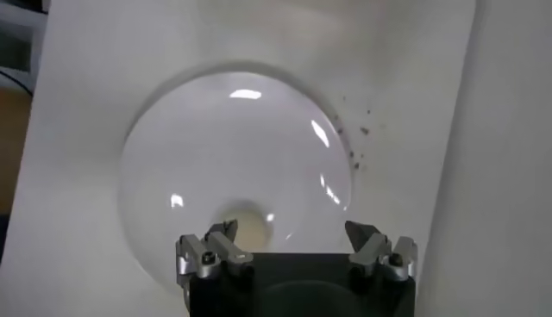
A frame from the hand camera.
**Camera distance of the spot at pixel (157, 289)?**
Estimated at 39.4 cm.

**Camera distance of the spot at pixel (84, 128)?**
Estimated at 36.7 cm.

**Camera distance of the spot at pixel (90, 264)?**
Estimated at 37.7 cm.

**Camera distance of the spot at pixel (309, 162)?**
Estimated at 41.7 cm.

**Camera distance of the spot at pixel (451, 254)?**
Estimated at 44.7 cm.

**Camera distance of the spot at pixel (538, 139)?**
Estimated at 35.9 cm.

